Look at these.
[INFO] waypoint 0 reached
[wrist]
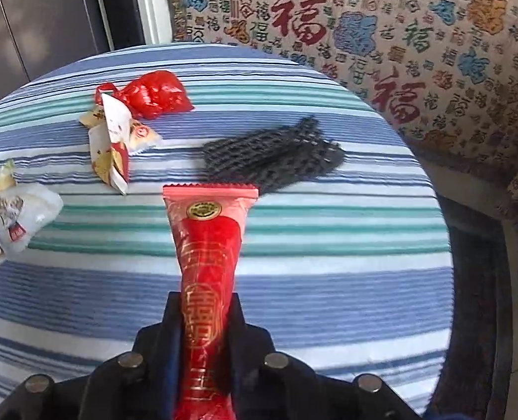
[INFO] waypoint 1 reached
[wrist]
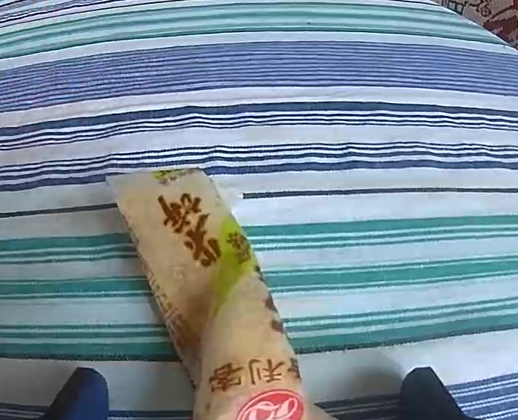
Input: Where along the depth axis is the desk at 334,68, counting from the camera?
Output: ~213 mm
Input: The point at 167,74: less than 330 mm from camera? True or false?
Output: true
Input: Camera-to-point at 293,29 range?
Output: ~247 mm
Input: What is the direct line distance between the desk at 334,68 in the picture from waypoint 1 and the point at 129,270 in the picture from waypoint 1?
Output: ~140 mm
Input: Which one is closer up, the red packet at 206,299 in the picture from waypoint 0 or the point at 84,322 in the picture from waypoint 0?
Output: the red packet at 206,299 in the picture from waypoint 0
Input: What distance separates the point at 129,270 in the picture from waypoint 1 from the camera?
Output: ~130 mm
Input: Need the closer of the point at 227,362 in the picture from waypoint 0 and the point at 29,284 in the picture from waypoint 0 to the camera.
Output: the point at 227,362 in the picture from waypoint 0
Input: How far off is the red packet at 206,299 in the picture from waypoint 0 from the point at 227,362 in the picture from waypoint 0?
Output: ~22 mm
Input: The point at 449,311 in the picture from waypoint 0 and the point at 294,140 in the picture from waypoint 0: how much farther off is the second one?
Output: ~58 mm
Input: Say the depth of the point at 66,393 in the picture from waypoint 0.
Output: ~54 mm
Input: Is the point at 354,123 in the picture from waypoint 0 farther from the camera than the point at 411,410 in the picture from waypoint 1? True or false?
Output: true
